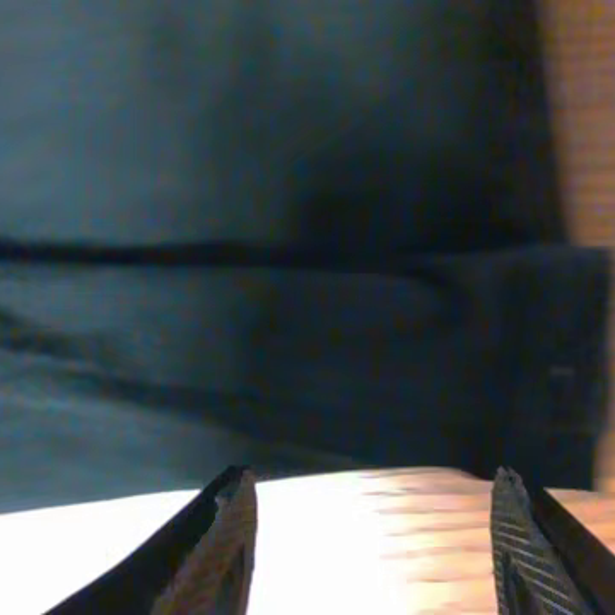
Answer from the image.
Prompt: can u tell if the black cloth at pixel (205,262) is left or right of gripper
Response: left

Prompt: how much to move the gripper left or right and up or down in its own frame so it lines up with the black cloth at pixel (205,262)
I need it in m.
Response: left 0.035 metres, up 0.031 metres

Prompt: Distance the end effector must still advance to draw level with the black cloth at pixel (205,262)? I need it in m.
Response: 0.037 metres

